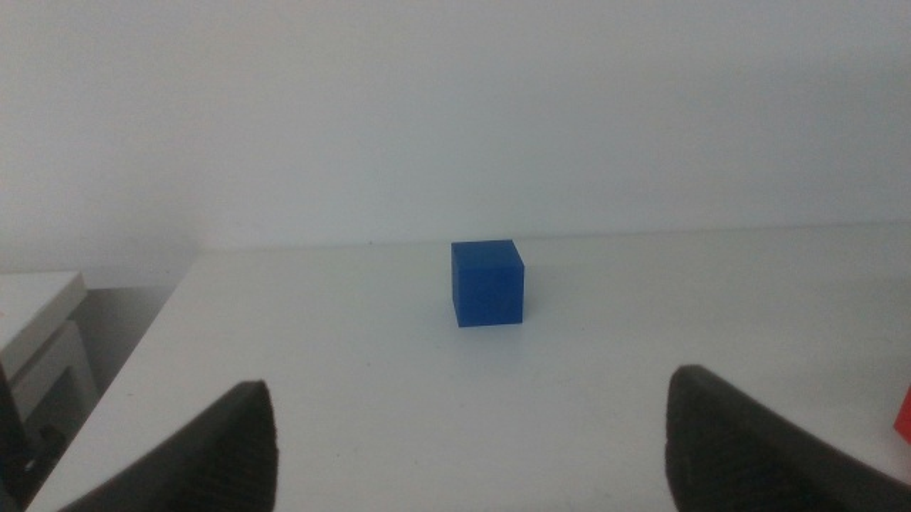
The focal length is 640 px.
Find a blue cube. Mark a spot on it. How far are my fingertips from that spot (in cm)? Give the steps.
Where the fingertips would meet: at (482, 414), depth: about 11.9 cm
Blue cube: at (488, 269), depth: about 48.1 cm
Forward = object depth - fingertip depth = 48.1 - 11.9 = 36.2 cm
Right of the fingertips: about 1.6 cm
Down from the fingertips: about -2.1 cm
Distance = sqrt(forward^2 + right^2 + down^2) = sqrt(36.2^2 + 1.6^2 + (-2.1)^2) = 36.3 cm
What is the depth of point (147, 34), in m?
0.57
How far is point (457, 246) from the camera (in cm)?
53.8
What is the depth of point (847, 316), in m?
0.51
